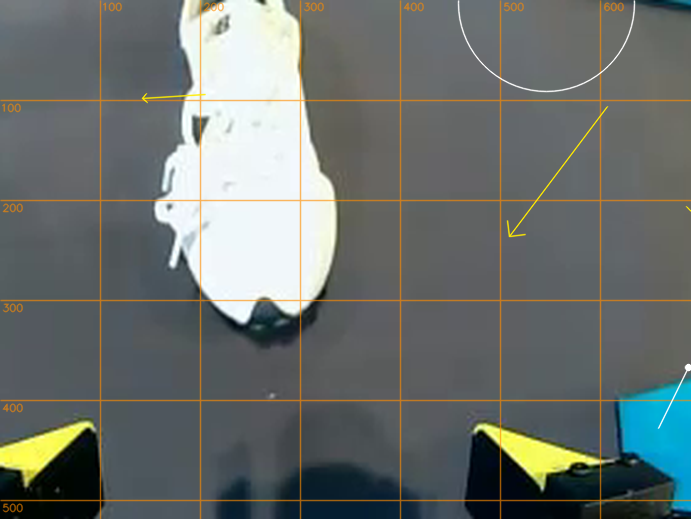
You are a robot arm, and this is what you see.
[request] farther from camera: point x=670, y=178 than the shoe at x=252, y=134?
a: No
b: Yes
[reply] b
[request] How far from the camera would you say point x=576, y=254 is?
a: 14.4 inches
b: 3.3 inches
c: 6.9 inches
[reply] a
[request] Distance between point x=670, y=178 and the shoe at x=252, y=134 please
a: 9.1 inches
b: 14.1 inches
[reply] b
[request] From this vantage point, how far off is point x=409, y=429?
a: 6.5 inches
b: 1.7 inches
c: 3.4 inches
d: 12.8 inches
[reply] d
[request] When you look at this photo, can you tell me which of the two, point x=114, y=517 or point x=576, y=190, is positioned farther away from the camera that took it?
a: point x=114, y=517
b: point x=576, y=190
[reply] b
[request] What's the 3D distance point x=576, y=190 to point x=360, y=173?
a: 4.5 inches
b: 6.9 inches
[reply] b
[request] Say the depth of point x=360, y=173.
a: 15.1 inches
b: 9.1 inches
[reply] a
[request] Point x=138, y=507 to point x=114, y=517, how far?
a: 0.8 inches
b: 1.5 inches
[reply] a
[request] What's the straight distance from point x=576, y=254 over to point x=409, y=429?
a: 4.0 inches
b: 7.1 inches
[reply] b
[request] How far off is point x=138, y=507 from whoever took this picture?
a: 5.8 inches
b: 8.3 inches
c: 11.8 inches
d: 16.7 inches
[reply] c
